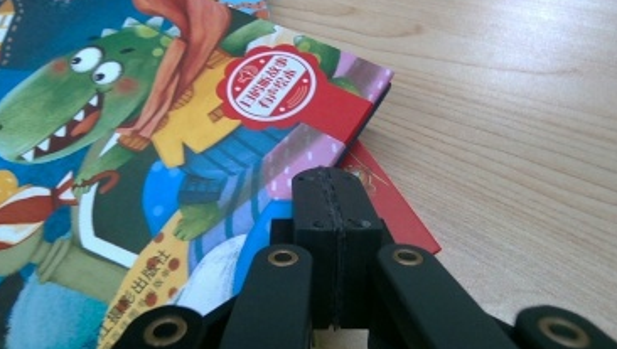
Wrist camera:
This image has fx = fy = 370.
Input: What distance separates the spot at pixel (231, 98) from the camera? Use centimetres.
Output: About 11.6 cm from the camera.
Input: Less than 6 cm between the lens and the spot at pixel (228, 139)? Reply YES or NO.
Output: NO
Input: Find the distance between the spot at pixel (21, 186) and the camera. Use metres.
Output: That's 0.101 m.
